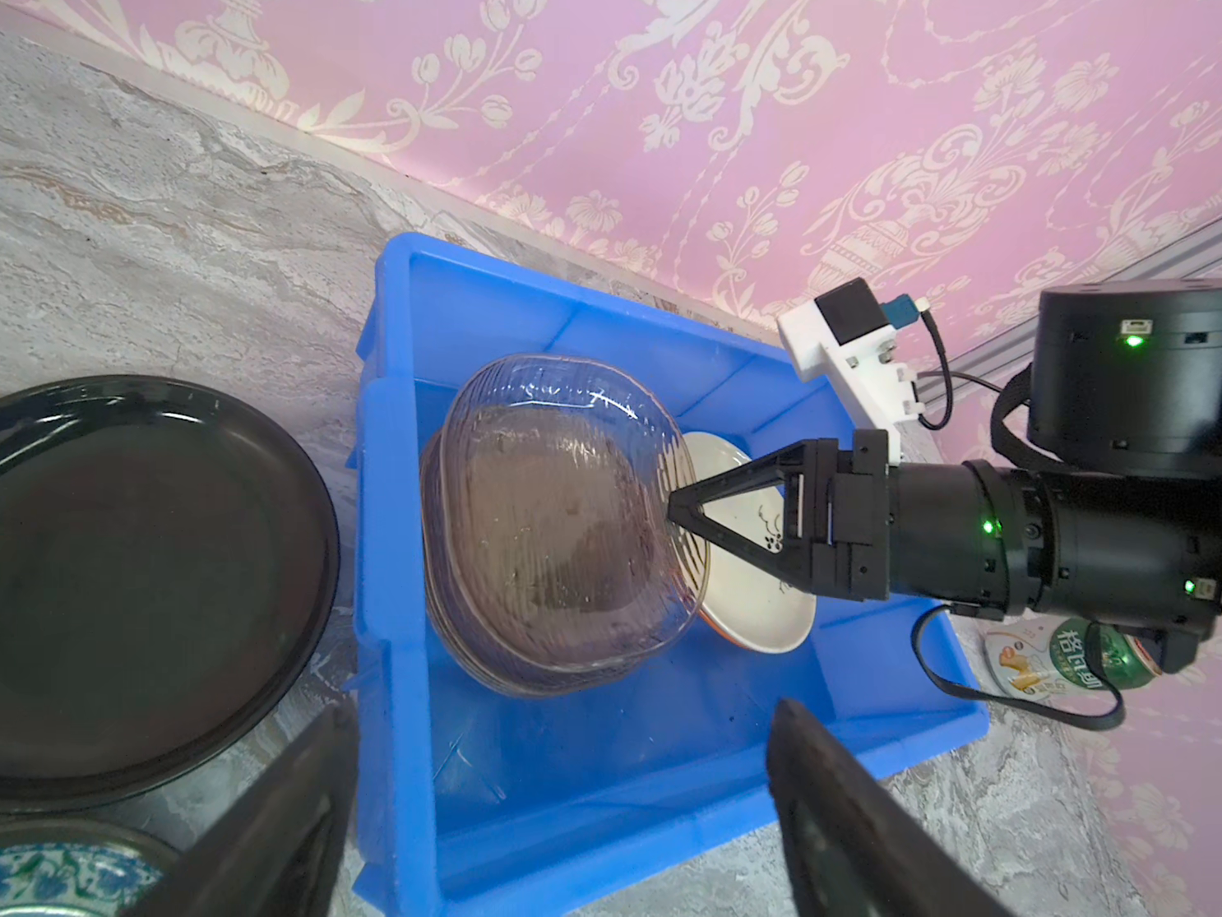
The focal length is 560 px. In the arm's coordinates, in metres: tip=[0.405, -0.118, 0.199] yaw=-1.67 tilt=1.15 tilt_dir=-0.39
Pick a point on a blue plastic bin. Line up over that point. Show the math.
Blue plastic bin: pixel (523, 805)
Where the gripper would land: (386, 772)
Gap right in the image: about 0.096 m
Gap up in the image: about -0.005 m
Image right, in the arm's axes = (cos(yaw), sin(yaw)) = (cos(-1.67), sin(-1.67)) = (-0.099, -0.995)
Image up, in the arm's axes = (-sin(yaw), cos(yaw)) = (0.995, -0.099)
Move = gap right * image right + gap up * image up = 0.096 * (-0.099, -0.995) + (-0.005) * (0.995, -0.099) = (-0.014, -0.095) m
Goal = tip + move = (0.405, -0.118) + (-0.014, -0.095) = (0.391, -0.213) m
Length of the move = sqrt((-0.014)^2 + (-0.095)^2) = 0.096 m
Lined up before moving (within 0.02 m)? 0.096 >= 0.02, so no
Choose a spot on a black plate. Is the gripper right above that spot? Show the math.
Black plate: pixel (73, 593)
Where the gripper would land: (386, 772)
Gap right in the image: about -0.099 m
Gap up in the image: about 0.057 m
Image right, in the arm's axes = (cos(yaw), sin(yaw)) = (cos(-1.67), sin(-1.67)) = (-0.099, -0.995)
Image up, in the arm's axes = (-sin(yaw), cos(yaw)) = (0.995, -0.099)
Move = gap right * image right + gap up * image up = -0.099 * (-0.099, -0.995) + 0.057 * (0.995, -0.099) = (0.067, 0.093) m
Goal = tip + move = (0.405, -0.118) + (0.067, 0.093) = (0.472, -0.025) m
Length of the move = sqrt(0.067^2 + 0.093^2) = 0.115 m
Lined up (within 0.02 m)? 0.115 >= 0.02, so no
